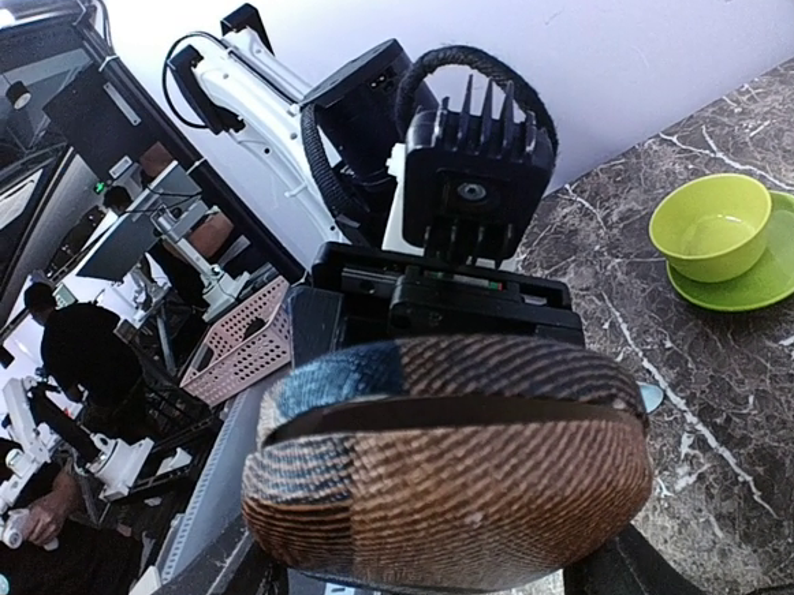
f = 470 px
Which way is the green plate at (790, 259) from the gripper, left or right?
Right, as far as I can tell.
what sideways move puts the gripper in line with the green bowl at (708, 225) (millimeters)?
I'd say 262 mm to the right.
how far till the fingertips are even with the green bowl
[millimeters]
303 mm in the pointing direction.
